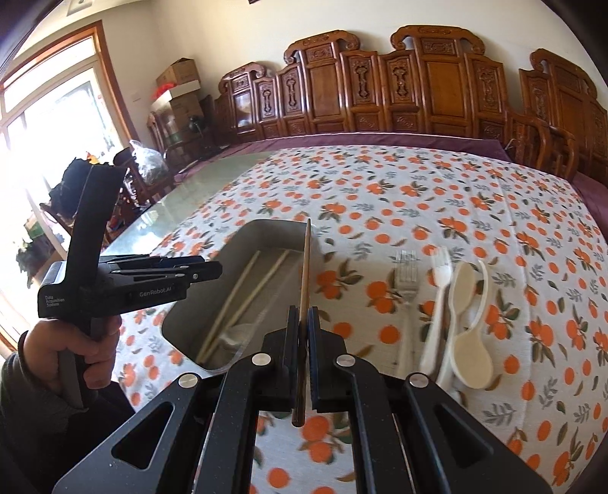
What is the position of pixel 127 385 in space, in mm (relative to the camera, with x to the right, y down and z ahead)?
(-244, 180, 219)

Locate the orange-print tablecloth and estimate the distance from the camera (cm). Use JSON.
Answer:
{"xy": [418, 198], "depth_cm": 36.8}

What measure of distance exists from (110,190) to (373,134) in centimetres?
121.7

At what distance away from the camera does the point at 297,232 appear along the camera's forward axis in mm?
308

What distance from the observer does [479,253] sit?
0.248 metres

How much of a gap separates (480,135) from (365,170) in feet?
2.924

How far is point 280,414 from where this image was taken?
0.581 feet

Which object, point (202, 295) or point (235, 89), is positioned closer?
point (202, 295)

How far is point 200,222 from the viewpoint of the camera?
1.667 feet

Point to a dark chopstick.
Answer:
(305, 266)

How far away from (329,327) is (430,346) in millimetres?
106

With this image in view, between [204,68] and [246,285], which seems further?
[204,68]

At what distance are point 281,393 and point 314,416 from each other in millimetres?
141

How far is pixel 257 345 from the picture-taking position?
0.196 metres

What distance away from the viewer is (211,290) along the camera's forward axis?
288 mm

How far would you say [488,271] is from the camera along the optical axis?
0.222 metres

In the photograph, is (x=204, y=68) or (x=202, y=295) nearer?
(x=202, y=295)

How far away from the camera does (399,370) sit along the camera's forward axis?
0.598 feet

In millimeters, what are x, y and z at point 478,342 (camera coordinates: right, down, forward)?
(168, 83, 166)
